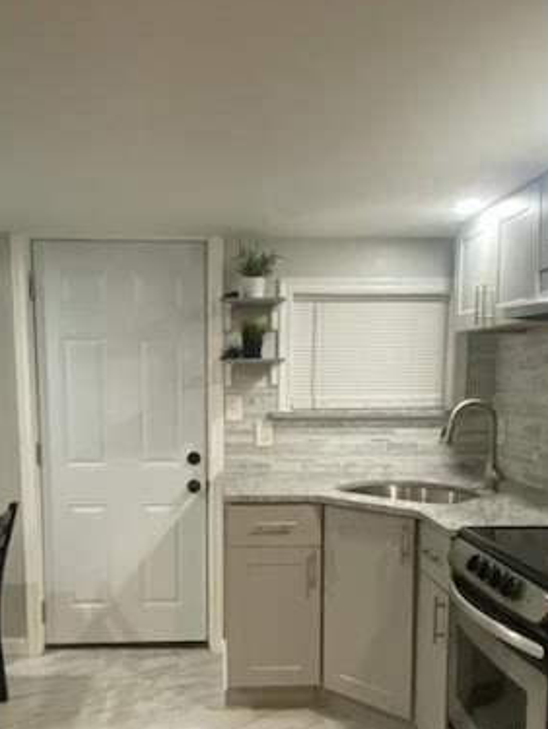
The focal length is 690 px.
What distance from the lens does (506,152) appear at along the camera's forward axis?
2.18m

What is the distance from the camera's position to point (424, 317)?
345 cm

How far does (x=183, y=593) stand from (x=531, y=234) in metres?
2.27

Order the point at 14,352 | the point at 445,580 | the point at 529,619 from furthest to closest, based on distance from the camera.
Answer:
the point at 14,352, the point at 445,580, the point at 529,619

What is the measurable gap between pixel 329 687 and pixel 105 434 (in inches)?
62.3

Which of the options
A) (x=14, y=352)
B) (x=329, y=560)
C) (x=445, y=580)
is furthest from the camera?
(x=14, y=352)

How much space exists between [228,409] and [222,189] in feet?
3.84

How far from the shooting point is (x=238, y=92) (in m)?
1.68

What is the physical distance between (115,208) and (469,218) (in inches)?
58.6

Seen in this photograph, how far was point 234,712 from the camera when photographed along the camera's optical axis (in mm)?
2728

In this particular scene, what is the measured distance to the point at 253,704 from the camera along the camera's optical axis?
9.12 ft

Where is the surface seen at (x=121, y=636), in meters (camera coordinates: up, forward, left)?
(-1.40, 3.35, 0.78)

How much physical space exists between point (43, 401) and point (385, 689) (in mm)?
2042

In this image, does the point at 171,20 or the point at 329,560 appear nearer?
the point at 171,20

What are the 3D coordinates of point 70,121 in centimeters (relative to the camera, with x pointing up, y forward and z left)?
(61, 185, 53)

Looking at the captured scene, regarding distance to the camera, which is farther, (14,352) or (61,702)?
(14,352)

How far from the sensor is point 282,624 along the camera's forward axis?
2.74 metres

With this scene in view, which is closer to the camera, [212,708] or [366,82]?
[366,82]

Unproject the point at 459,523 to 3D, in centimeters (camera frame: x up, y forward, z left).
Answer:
(-53, 226, -60)

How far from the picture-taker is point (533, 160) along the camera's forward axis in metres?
2.26

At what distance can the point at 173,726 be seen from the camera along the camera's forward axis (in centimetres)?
260

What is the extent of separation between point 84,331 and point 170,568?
4.13ft

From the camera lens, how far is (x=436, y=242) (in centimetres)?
347
